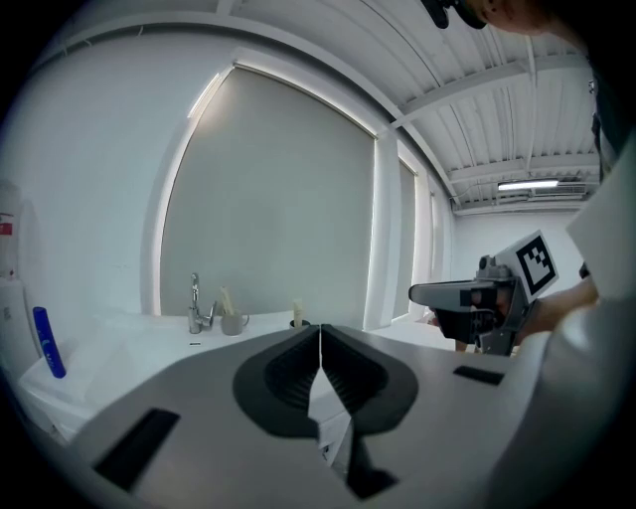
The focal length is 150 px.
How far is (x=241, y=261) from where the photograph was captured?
734mm

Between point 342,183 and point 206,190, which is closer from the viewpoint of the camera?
point 206,190

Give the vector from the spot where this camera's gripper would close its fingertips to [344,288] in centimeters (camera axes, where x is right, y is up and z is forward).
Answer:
(19.5, -21.6, 104.5)

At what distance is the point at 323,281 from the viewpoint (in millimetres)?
1036

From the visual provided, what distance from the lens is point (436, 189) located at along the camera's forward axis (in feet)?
6.656

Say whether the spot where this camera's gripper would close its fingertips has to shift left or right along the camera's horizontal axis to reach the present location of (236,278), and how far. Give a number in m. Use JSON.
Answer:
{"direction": "left", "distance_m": 0.437}

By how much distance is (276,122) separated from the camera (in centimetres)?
79.1

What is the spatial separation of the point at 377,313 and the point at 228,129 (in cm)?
172.1

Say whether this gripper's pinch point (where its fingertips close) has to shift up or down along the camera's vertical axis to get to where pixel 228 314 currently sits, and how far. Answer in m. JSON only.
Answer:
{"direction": "down", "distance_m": 0.184}

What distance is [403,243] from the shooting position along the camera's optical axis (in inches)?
63.68

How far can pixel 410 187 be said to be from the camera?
1742mm

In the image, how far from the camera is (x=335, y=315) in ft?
3.643

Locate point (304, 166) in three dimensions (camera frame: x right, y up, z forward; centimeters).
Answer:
(-9.5, 59.7, 92.6)

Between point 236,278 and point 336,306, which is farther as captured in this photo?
point 336,306

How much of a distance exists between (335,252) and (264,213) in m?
0.558

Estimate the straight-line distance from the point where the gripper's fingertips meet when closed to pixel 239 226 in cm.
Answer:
76.9

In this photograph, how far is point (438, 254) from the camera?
6.662ft

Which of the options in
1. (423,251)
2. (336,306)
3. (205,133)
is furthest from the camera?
(423,251)

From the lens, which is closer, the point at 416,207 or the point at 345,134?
the point at 345,134

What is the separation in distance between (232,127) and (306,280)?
1053 mm

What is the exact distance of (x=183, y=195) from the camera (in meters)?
0.553

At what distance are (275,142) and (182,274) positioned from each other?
92.1cm

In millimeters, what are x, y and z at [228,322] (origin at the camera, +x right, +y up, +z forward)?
(-347, -262, 496)

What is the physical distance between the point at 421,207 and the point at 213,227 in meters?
2.292

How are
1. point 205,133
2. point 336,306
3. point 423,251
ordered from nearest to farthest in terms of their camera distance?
point 205,133
point 336,306
point 423,251

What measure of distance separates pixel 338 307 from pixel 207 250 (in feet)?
3.147

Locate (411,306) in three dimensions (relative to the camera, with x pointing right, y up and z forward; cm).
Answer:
(123.4, -69.0, 173.9)
